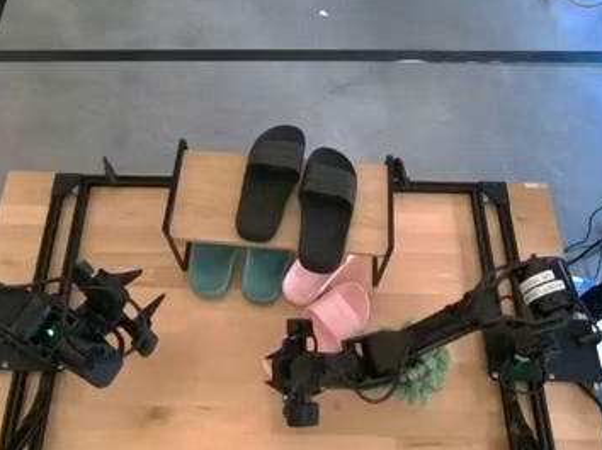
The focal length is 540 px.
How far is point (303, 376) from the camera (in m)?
0.817
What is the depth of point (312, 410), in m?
0.934
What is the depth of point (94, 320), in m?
0.820
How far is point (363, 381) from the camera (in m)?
0.824
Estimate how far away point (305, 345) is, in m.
0.948
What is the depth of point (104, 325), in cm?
81.8
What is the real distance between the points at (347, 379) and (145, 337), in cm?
31.7
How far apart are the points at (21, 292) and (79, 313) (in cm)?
9.6
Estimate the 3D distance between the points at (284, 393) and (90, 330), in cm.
31.7
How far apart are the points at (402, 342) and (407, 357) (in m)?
0.023
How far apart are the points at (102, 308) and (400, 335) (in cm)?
44.3
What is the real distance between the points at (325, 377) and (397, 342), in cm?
11.8
